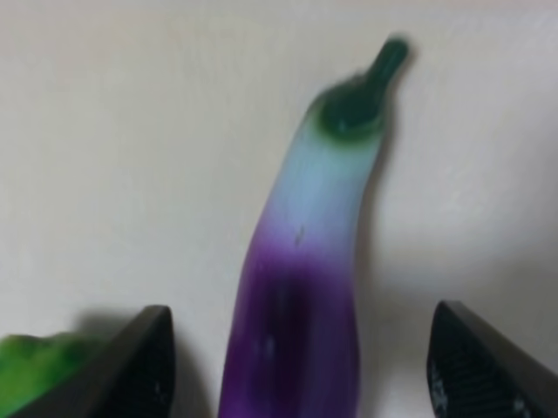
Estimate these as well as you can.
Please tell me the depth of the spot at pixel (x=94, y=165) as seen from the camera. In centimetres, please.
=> 19
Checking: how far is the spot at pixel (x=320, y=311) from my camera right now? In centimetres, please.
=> 15
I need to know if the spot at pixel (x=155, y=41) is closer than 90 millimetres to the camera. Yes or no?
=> no
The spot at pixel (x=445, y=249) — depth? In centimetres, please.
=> 19
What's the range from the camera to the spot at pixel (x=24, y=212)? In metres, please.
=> 0.20
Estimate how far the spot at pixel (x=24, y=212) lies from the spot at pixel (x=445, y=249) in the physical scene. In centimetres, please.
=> 16
